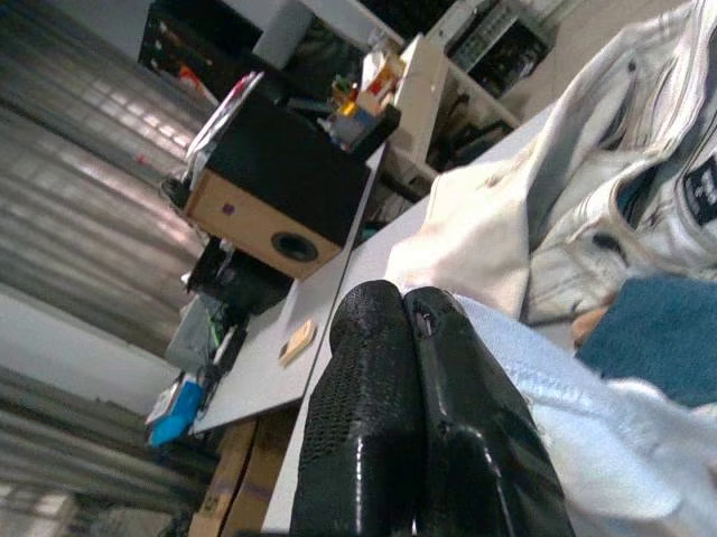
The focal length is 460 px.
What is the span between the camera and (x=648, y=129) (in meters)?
0.34

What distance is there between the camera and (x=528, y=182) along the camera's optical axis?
1.134ft

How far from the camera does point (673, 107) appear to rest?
12.40 inches

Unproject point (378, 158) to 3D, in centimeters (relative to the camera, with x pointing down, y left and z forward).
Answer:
(-27.4, -4.3, 109.8)

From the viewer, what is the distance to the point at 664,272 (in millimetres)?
291

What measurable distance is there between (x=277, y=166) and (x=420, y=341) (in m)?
0.92

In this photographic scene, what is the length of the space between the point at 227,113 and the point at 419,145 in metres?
0.49

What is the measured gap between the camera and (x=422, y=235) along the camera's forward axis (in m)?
0.46

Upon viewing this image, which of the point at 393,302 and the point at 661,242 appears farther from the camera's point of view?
the point at 661,242

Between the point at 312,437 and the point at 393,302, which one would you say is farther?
the point at 393,302

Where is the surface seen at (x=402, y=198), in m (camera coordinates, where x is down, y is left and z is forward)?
(-0.192, -0.112, 1.195)

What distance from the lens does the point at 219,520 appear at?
1264 mm

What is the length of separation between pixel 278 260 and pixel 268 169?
234 mm

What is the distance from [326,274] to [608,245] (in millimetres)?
738

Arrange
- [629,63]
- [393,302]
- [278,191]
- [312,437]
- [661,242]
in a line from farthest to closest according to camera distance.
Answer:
[278,191] > [629,63] > [661,242] > [393,302] > [312,437]

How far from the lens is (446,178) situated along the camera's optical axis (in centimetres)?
65.2

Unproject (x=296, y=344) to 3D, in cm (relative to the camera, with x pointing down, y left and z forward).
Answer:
(14.4, 12.6, 90.0)

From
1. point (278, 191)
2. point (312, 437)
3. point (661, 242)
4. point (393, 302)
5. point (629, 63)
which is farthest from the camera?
point (278, 191)

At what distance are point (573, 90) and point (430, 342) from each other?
1.330ft

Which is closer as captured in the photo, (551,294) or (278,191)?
(551,294)

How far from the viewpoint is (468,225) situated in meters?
0.38

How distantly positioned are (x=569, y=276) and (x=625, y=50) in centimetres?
21.6

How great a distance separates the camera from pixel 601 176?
33.9 centimetres
